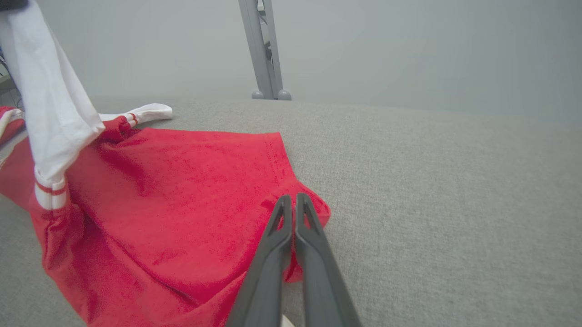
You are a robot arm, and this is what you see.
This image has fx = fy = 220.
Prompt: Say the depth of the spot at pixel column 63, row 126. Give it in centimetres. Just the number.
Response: 13.6

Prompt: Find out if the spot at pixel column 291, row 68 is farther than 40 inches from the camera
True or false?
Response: False

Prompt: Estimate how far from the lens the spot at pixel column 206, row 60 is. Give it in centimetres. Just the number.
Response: 61.1

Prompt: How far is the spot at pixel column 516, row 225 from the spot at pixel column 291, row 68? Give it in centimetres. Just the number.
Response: 54.2

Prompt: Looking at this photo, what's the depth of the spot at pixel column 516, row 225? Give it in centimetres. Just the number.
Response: 15.6

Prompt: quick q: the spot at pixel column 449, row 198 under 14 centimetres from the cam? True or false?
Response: False

